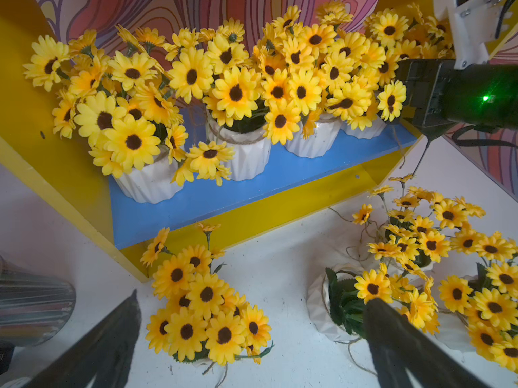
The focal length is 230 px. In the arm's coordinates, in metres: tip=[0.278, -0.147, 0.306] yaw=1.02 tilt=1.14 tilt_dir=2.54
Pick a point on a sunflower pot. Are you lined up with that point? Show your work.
Sunflower pot: at (205, 315)
Spot straight below the gripper: (235, 344)
Error right in the picture ≈ -0.027 m
Error up in the picture ≈ 0.020 m
Picture right, in the arm's axes = (cos(yaw), sin(yaw)) = (cos(1.02), sin(1.02)) = (0.523, 0.852)
Picture up, in the arm's axes = (-sin(yaw), cos(yaw)) = (-0.852, 0.523)
Move = error right × picture right + error up × picture up = -0.027 × (0.523, 0.852) + 0.020 × (-0.852, 0.523) = (-0.031, -0.013) m
New position = tip + move = (0.278, -0.147) + (-0.031, -0.013) = (0.247, -0.160) m
Distance to move = √((-0.031)² + (-0.013)²) = 0.034 m
Lined up (within 0.02 m)? 0.034 ≥ 0.02, so no
